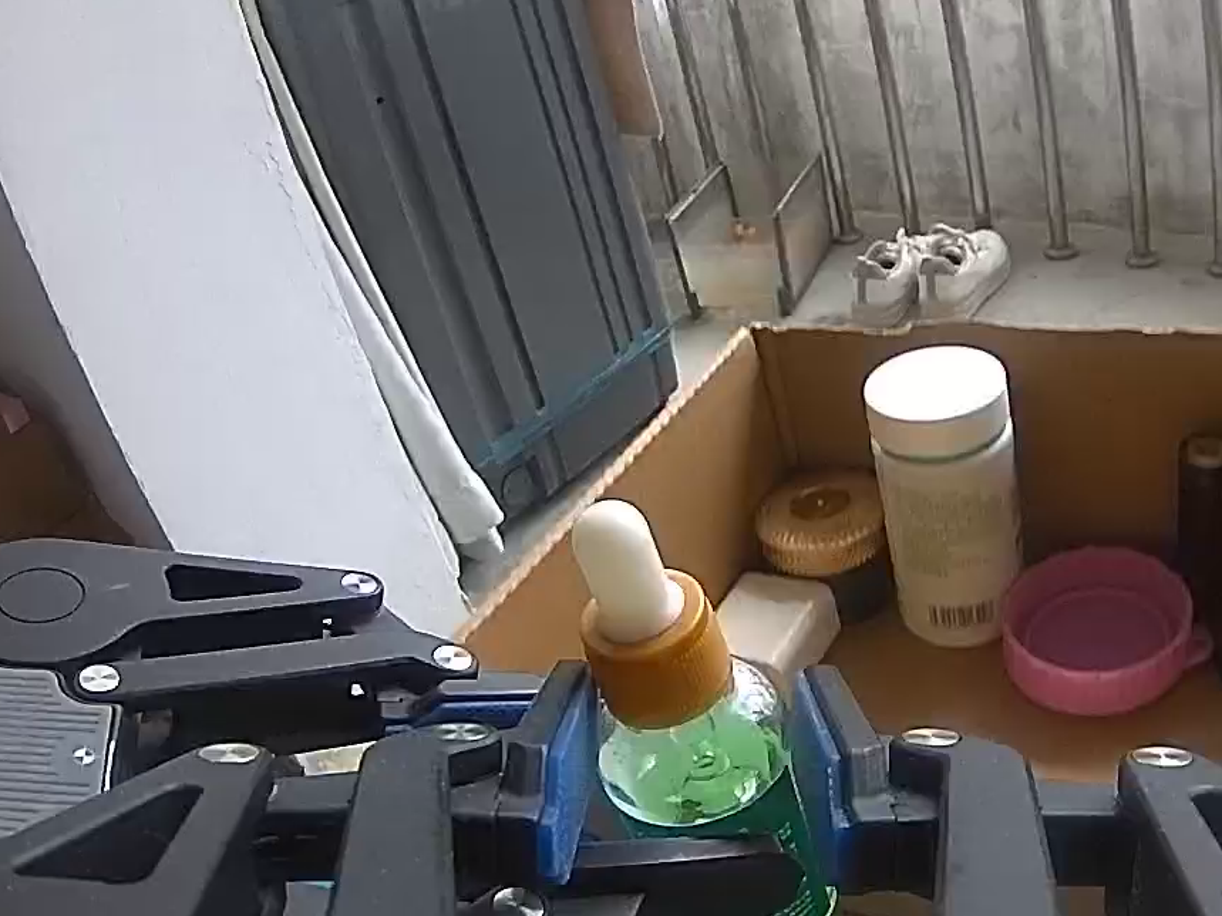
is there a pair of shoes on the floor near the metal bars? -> Yes, a pair of white shoes is there.
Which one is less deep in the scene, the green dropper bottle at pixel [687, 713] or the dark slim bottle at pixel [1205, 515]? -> The green dropper bottle
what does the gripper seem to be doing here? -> gripping a dropper bottle
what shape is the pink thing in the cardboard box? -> round and shallow
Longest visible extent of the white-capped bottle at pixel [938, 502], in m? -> 0.117 metres
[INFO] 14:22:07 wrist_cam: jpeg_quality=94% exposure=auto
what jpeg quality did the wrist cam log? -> It logged a jpeg quality of 94%.
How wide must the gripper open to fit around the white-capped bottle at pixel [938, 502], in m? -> 0.049 metres
